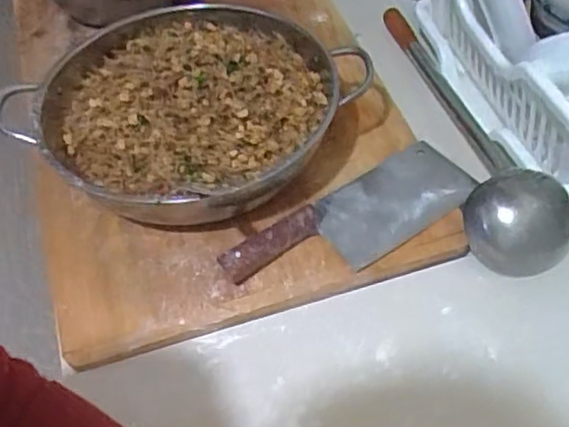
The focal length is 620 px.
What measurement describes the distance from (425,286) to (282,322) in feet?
0.501

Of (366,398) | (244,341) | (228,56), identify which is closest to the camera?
(366,398)

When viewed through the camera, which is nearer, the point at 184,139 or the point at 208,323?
the point at 208,323

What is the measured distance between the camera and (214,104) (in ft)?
2.488

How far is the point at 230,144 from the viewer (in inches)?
28.52

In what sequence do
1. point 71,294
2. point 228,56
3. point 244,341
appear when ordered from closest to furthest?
point 244,341, point 71,294, point 228,56

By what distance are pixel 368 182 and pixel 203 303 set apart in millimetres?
224

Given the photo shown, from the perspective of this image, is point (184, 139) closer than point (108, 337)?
No

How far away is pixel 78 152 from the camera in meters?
0.745

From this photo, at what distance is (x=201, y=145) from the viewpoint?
2.361 ft

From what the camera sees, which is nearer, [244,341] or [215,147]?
[244,341]

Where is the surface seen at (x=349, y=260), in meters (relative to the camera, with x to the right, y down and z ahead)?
(0.068, 0.049, 0.631)

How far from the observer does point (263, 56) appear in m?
0.774

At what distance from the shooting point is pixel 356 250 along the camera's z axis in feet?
2.079

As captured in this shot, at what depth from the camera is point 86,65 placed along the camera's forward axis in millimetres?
805

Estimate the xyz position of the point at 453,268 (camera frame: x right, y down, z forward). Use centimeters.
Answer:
(18.0, 5.8, 64.0)

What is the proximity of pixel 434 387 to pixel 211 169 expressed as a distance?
0.350 m

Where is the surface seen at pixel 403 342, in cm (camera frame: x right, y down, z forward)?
(11.5, 12.4, 57.4)

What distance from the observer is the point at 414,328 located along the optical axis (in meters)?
0.584

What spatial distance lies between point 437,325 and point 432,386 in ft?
0.217

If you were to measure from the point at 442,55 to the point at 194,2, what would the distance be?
13.01 inches

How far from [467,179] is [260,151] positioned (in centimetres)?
24.1

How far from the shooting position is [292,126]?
2.423ft
